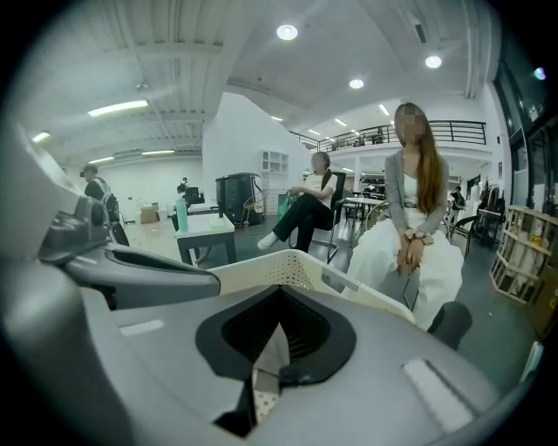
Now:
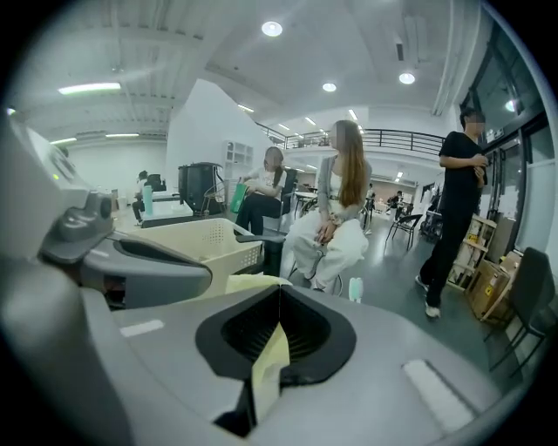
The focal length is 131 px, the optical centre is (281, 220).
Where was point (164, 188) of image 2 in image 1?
[202, 200]
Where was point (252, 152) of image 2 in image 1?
[287, 159]
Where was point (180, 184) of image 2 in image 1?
[219, 196]
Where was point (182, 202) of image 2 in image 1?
[221, 215]
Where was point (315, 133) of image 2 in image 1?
[347, 134]
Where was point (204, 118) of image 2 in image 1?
[236, 130]
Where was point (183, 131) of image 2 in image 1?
[217, 144]
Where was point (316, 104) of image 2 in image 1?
[345, 104]
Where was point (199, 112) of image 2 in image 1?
[230, 125]
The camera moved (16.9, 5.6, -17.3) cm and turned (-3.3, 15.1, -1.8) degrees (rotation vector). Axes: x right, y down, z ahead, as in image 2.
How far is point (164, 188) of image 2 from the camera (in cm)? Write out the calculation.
Match in image 1: (202, 200)
Lens distortion: too large to triangulate
Depth by eye ≈ 221.9 cm
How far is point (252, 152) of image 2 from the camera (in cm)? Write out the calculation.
Match in image 1: (287, 159)
Lens distortion: too large to triangulate
Depth by eye ≈ 402.5 cm
